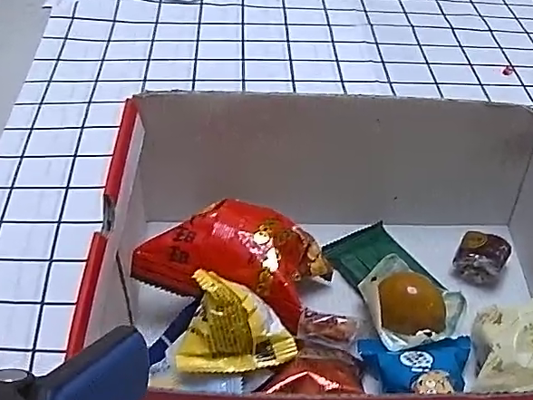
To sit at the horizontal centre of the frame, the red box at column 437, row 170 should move left.
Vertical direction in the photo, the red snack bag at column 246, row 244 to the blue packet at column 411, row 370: down.
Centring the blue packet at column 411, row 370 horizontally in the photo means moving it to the left.
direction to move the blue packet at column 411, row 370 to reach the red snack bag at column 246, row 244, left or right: left
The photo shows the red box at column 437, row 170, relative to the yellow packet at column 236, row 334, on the right.
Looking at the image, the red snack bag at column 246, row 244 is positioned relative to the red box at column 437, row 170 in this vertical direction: down.
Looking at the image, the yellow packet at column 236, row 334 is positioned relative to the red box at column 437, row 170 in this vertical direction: down.
